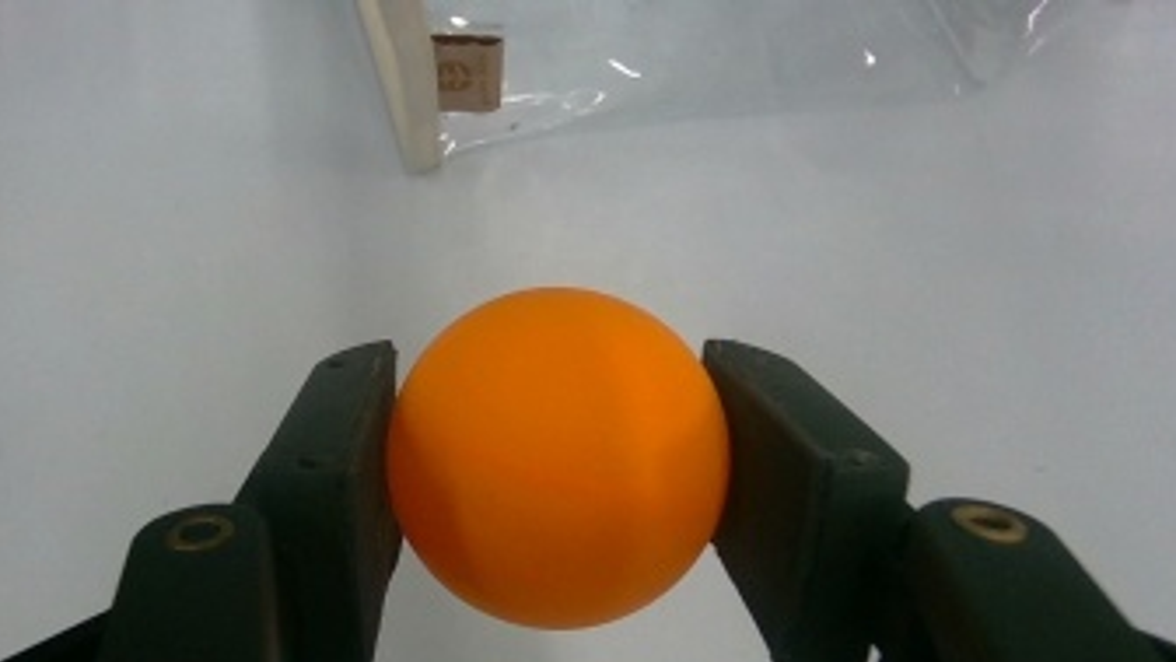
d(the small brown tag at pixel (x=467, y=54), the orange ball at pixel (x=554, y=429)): 0.135 metres.
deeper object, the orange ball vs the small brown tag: The small brown tag.
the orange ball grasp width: 0.042 metres.
